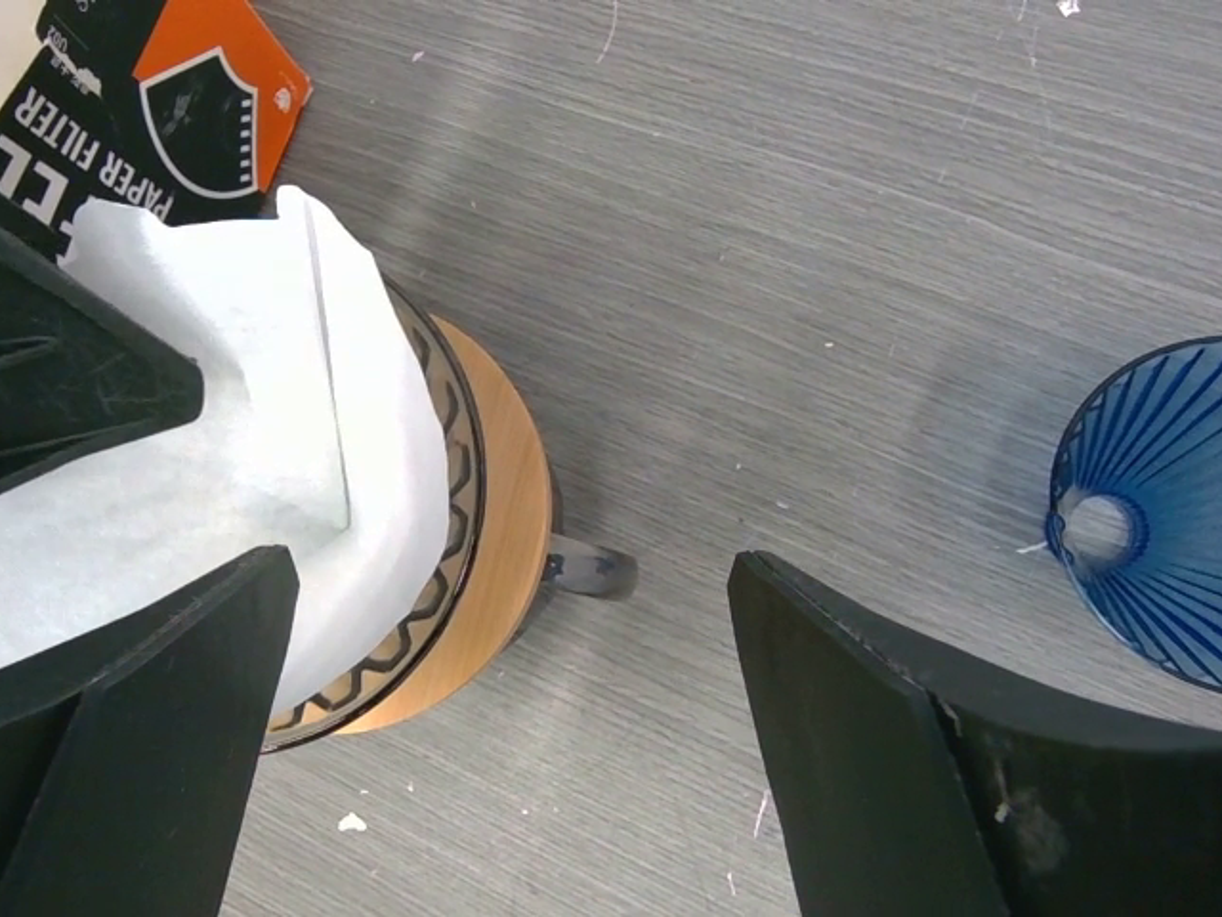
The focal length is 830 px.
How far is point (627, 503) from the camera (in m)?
0.318
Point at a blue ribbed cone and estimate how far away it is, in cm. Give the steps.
Pixel: (1198, 457)
Edge pixels: (1194, 342), (1194, 682)
Apparent size = 682 − 342 = 340 px
Physical size ≈ 9.1 cm
Distance from the camera = focal length × physical size / apparent size = 830 × 9.1 / 340 = 22.2 cm
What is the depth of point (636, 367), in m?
0.325
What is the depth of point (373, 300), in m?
0.147
